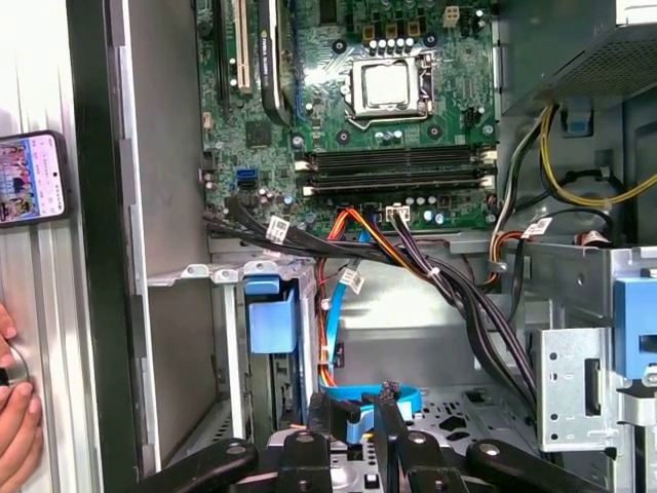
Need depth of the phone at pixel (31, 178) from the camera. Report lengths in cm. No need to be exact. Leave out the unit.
36
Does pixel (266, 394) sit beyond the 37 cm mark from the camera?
nope
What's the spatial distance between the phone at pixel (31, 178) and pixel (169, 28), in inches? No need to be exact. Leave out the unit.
8
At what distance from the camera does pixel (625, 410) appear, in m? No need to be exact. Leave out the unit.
0.19
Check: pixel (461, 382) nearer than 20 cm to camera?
nope
